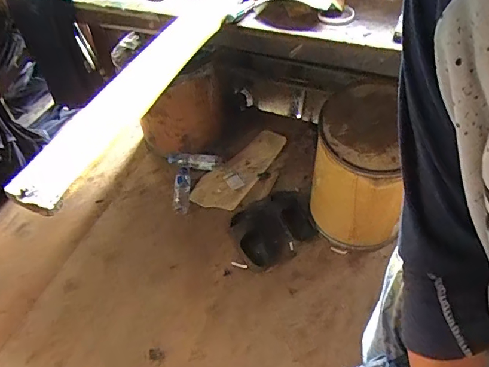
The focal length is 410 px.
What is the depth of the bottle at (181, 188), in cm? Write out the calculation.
Edge pixels: (184, 167), (179, 213)
Actual size ≈ 18.6 cm
Size in pixels = sqrt((184 - 179)^2 + (213 - 167)^2) = 46 px
Depth = focal length * actual size / size in pixels = 410 * 18.6 / 46 = 165.8 cm
